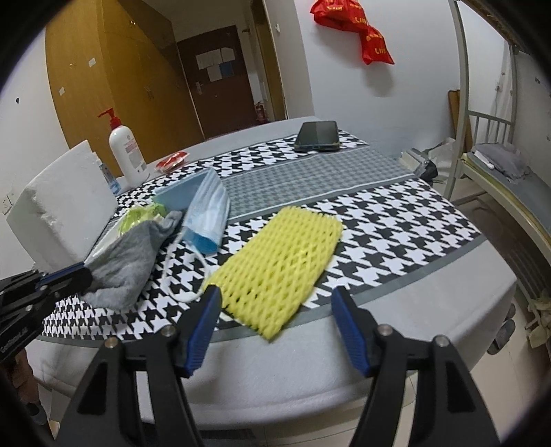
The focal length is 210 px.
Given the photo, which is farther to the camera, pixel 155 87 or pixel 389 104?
pixel 155 87

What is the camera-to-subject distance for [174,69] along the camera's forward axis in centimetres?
212.5

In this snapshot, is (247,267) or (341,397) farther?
(247,267)

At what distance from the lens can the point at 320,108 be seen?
3.781 ft

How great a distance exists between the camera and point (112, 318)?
0.152 metres

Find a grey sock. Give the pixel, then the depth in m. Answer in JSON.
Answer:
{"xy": [127, 261], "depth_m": 0.156}

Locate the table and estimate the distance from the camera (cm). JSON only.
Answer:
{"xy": [430, 303], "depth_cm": 11.6}

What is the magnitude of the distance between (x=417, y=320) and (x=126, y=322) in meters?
0.239

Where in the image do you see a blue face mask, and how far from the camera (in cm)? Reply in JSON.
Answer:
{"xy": [207, 217], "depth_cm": 18.8}

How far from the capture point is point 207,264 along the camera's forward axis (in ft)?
0.606

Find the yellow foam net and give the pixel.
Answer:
(279,261)

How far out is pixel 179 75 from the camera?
7.745 feet

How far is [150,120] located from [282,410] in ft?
6.920

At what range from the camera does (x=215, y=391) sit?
0.337ft

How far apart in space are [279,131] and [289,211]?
328 millimetres

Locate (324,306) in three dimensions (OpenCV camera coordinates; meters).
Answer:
(0.034, 0.050, 0.136)

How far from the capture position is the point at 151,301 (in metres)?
0.164

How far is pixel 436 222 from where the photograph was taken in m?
0.167

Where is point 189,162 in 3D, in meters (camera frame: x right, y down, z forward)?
(-0.189, -0.155, 0.414)

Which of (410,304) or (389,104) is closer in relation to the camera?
(410,304)

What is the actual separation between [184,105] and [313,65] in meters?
2.474
